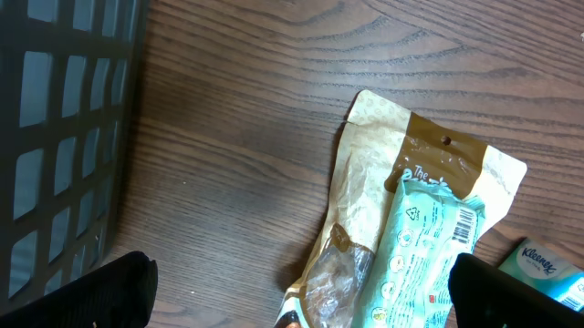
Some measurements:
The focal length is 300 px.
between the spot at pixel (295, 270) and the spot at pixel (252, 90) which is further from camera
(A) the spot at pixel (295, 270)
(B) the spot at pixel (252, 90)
(A)
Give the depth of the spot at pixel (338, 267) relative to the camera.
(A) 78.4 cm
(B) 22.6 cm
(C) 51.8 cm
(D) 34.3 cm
(B)
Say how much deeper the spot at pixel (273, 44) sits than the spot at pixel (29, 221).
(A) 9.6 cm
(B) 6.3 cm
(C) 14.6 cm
(A)
